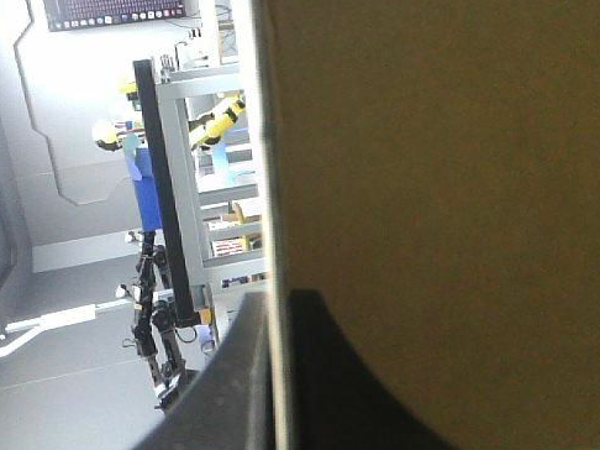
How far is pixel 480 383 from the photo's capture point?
0.16 m

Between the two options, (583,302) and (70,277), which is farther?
(70,277)

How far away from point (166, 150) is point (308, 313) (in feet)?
5.57

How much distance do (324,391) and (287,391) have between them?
0.01 meters

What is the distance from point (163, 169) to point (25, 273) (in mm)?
3710

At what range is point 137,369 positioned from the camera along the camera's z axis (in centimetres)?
407.1

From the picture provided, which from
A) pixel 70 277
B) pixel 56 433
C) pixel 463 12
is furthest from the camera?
pixel 70 277

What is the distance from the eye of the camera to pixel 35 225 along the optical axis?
4.86m

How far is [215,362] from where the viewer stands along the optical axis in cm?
9.1

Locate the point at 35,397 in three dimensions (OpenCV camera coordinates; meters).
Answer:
(-1.658, 1.074, 3.896)

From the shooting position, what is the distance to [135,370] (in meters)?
4.06

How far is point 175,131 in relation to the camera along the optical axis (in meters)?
1.74

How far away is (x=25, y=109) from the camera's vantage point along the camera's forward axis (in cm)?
453.6

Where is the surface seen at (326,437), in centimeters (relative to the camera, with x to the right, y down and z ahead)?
(0.3, 2.4, 7.3)

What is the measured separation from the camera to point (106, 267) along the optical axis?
5098 millimetres

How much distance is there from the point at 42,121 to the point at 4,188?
1.974 ft

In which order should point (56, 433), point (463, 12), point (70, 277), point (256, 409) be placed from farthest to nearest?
point (70, 277) > point (56, 433) > point (463, 12) > point (256, 409)

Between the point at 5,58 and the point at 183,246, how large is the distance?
335.8cm

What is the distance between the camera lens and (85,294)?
4761 millimetres

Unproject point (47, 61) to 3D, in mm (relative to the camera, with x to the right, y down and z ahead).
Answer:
(-1899, -1232, 4474)

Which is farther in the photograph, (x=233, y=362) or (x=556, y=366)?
(x=556, y=366)

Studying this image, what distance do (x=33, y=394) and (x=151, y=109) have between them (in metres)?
2.92

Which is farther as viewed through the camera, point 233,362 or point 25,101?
point 25,101
